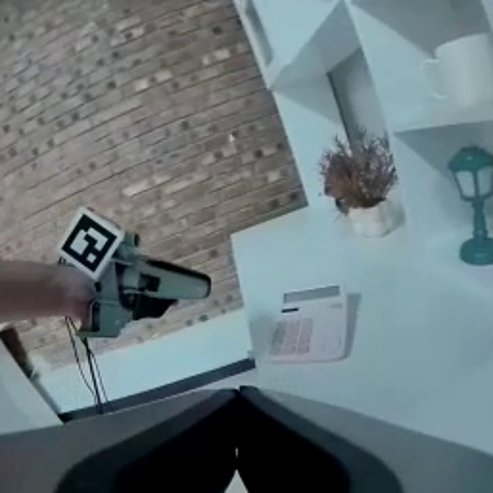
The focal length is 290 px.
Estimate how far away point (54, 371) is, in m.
1.454
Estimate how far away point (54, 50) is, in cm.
103.7
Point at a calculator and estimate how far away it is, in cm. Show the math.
Pixel: (311, 327)
Endpoints: (277, 324), (346, 324)
Span in the image = 346 − 277 = 69 px
True span ≈ 10.8 cm
Depth = focal length × true span / span in the image = 290 × 10.8 / 69 = 45.4 cm
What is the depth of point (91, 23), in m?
1.024
